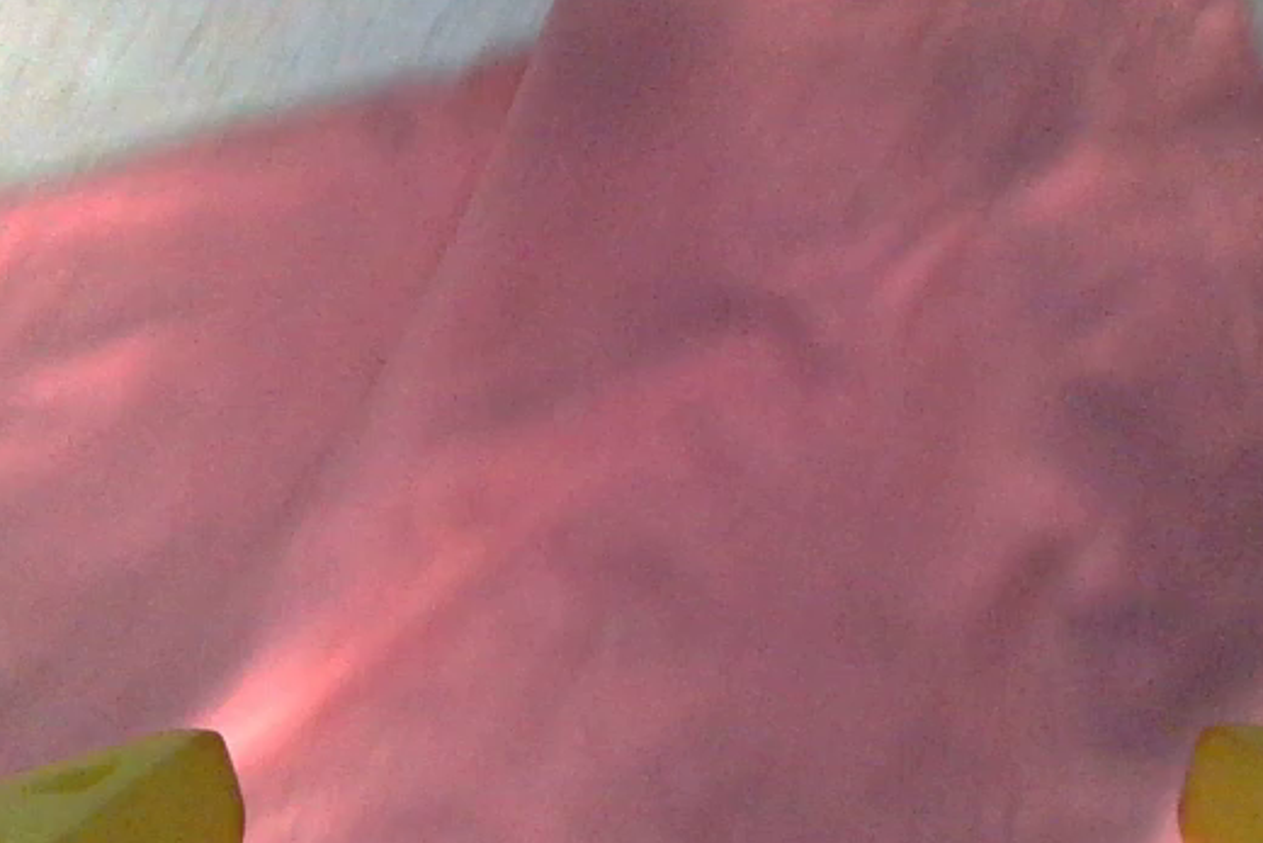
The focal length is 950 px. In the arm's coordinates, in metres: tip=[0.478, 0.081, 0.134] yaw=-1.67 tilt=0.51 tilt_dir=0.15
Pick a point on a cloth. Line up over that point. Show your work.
Cloth: pixel (715, 470)
Spot straight below the gripper: (778, 599)
Error right in the image ≈ -0.013 m
Error up in the image ≈ 0.029 m
Image right, in the arm's axes = (cos(yaw), sin(yaw)) = (cos(-1.67), sin(-1.67)) = (-0.099, -0.995)
Image up, in the arm's axes = (-sin(yaw), cos(yaw)) = (0.995, -0.099)
Move = error right * image right + error up * image up = -0.013 * (-0.099, -0.995) + 0.029 * (0.995, -0.099) = (0.030, 0.010) m
Goal = tip + move = (0.478, 0.081) + (0.030, 0.010) = (0.508, 0.091) m
Length of the move = sqrt(0.030^2 + 0.010^2) = 0.032 m
Already lined up (within 0.02 m)? 0.032 >= 0.02, so no
